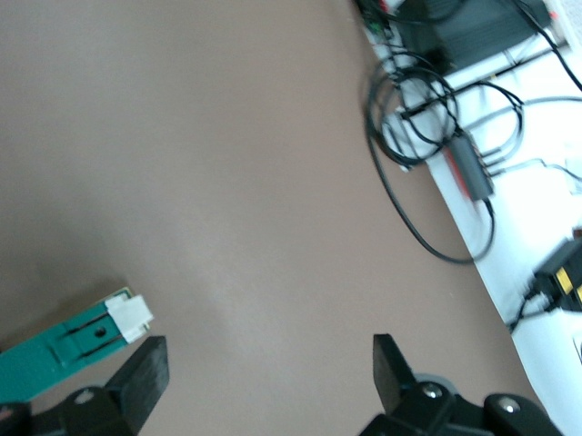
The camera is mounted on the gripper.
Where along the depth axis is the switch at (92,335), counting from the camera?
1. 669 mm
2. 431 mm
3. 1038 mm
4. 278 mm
4
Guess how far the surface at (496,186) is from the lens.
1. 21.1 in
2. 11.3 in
1
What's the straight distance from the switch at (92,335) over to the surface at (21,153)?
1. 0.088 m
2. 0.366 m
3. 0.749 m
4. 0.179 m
4
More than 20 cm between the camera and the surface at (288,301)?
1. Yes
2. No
1
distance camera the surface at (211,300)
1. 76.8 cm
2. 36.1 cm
2
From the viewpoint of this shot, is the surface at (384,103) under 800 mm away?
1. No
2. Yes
2
